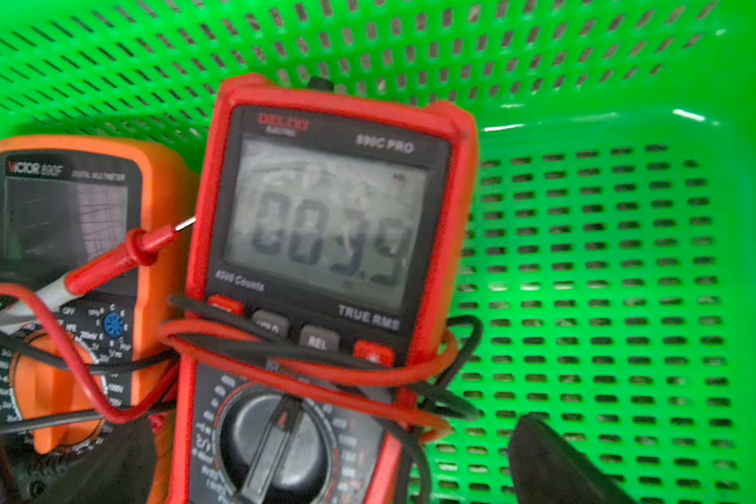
Measure the gap from the fingertips to the red-cased multimeter at pixel (324, 216).
5.4 centimeters.

Measure the gap from the fingertips to the bright green slotted basket at pixel (614, 36).
13.3 centimeters.

Measure the gap from the fingertips to the orange-cased multimeter at pixel (57, 216).
12.7 centimeters.

